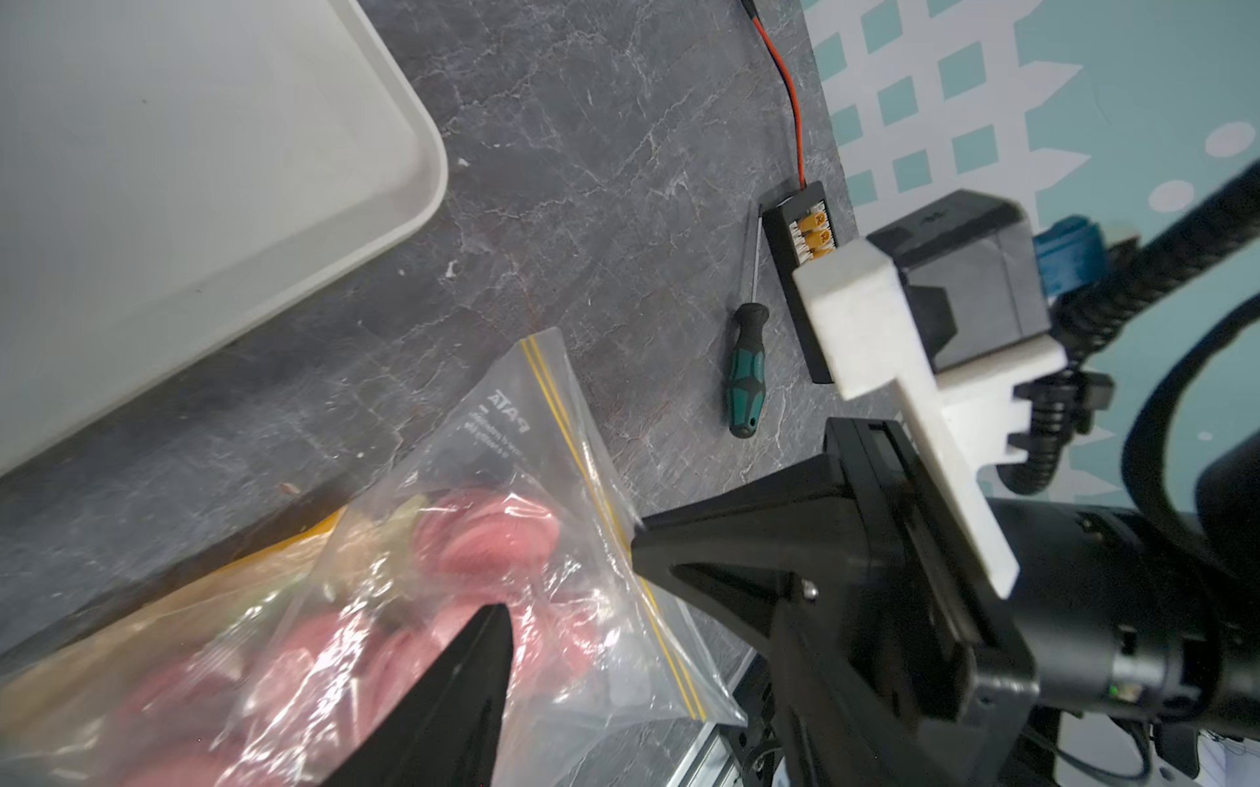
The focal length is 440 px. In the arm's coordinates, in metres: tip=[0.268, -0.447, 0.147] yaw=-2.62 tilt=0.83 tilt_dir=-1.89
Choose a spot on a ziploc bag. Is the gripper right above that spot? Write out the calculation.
Ziploc bag: pixel (501, 515)
Spot straight below the gripper: (474, 530)
Error right in the picture ≈ 0.011 m
Error up in the picture ≈ 0.004 m
Picture right, in the arm's axes = (cos(yaw), sin(yaw)) = (cos(-2.62), sin(-2.62)) = (-0.867, -0.498)
Picture up, in the arm's axes = (-sin(yaw), cos(yaw)) = (0.498, -0.867)
Move = error right * picture right + error up * picture up = 0.011 * (-0.867, -0.498) + 0.004 * (0.498, -0.867) = (-0.008, -0.009) m
Goal = tip + move = (0.268, -0.447) + (-0.008, -0.009) = (0.260, -0.456) m
Distance to move = sqrt((-0.008)^2 + (-0.009)^2) = 0.012 m
Lined up (within 0.02 m)? 0.012 < 0.02, so yes
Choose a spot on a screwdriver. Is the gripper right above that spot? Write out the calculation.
Screwdriver: pixel (745, 381)
Spot straight below the gripper: (474, 530)
Error right in the picture ≈ 0.179 m
Error up in the picture ≈ 0.061 m
Picture right, in the arm's axes = (cos(yaw), sin(yaw)) = (cos(-2.62), sin(-2.62)) = (-0.867, -0.498)
Picture up, in the arm's axes = (-sin(yaw), cos(yaw)) = (0.498, -0.867)
Move = error right * picture right + error up * picture up = 0.179 * (-0.867, -0.498) + 0.061 * (0.498, -0.867) = (-0.125, -0.142) m
Goal = tip + move = (0.268, -0.447) + (-0.125, -0.142) = (0.143, -0.589) m
Distance to move = sqrt((-0.125)^2 + (-0.142)^2) = 0.189 m
Lined up (within 0.02 m)? 0.189 >= 0.02, so no
